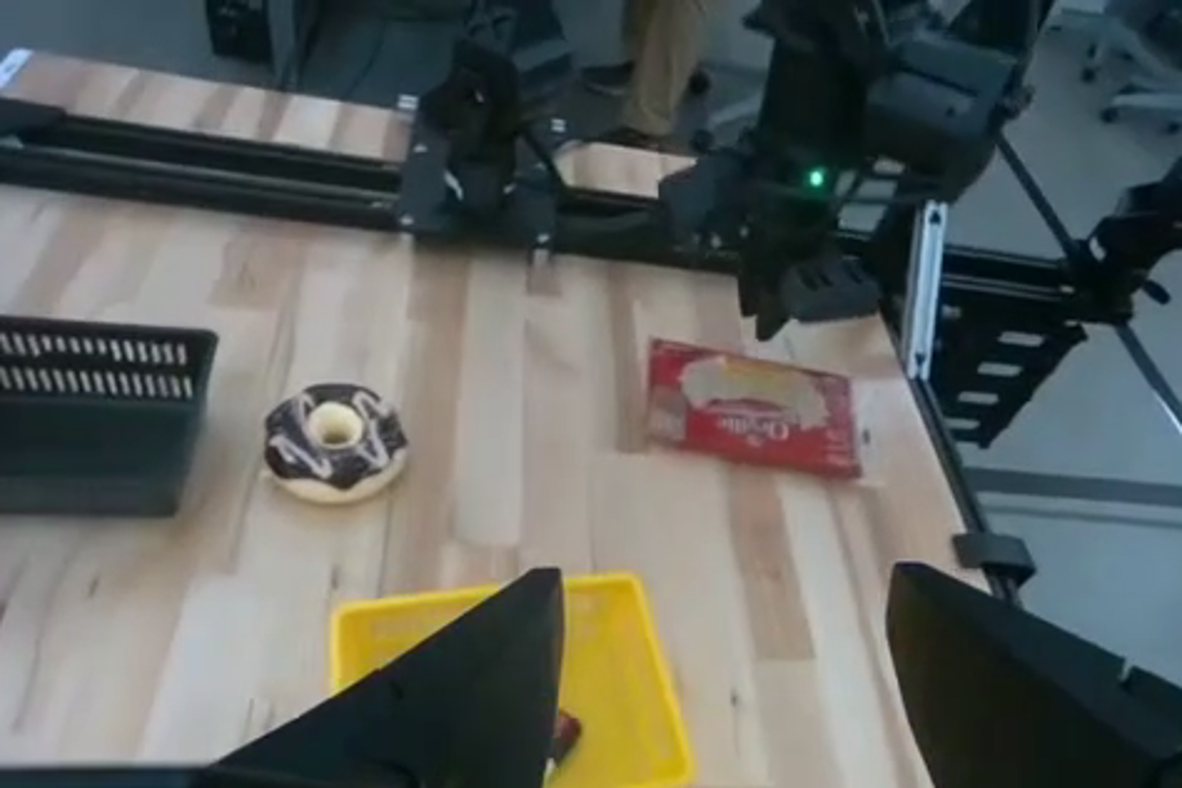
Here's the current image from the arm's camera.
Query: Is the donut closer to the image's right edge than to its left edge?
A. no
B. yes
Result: A
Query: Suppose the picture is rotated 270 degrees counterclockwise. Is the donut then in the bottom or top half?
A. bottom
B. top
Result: B
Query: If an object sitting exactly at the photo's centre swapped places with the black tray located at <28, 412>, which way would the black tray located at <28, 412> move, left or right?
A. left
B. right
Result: B
